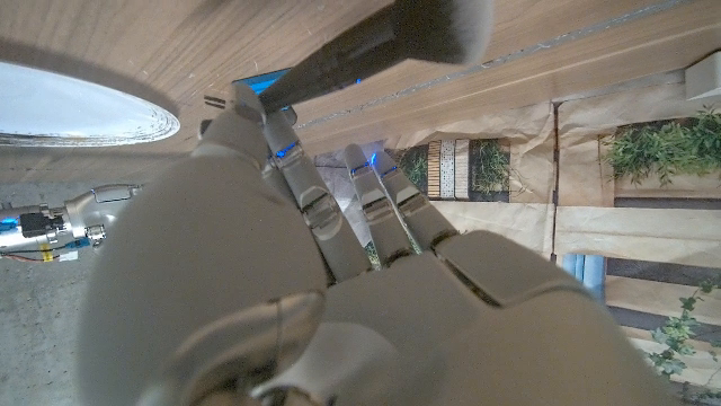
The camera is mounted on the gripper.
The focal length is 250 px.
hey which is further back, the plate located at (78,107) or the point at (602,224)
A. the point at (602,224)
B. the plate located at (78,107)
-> A. the point at (602,224)
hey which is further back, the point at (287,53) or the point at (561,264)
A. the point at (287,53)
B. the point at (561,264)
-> B. the point at (561,264)
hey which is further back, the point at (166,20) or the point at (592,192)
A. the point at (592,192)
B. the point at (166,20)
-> A. the point at (592,192)
